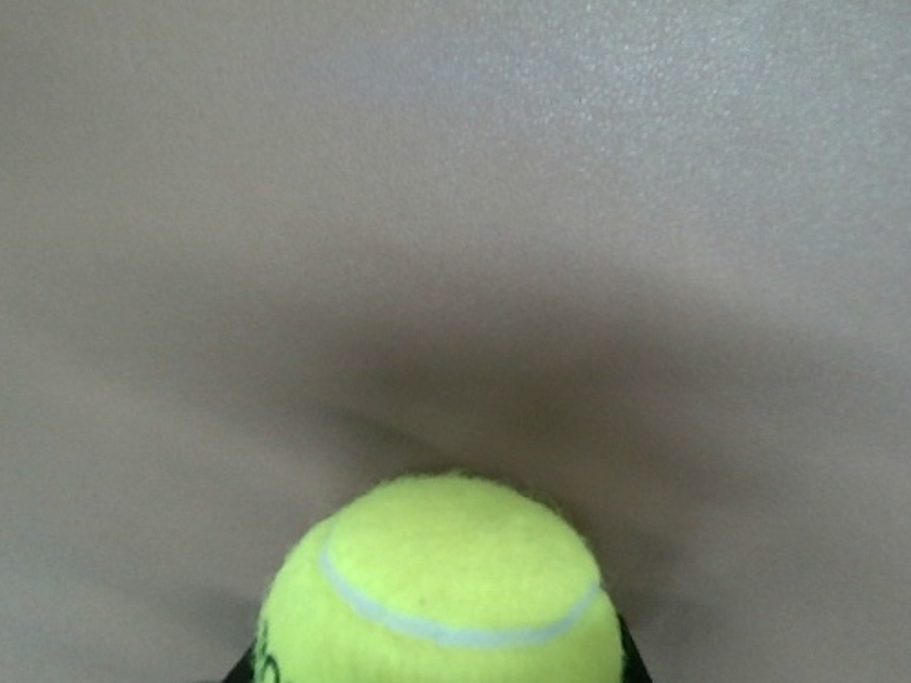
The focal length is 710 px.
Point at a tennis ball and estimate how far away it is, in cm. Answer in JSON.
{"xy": [438, 649], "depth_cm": 10.6}
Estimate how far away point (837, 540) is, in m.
0.14
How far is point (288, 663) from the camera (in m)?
0.11
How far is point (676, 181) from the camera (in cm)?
13.0
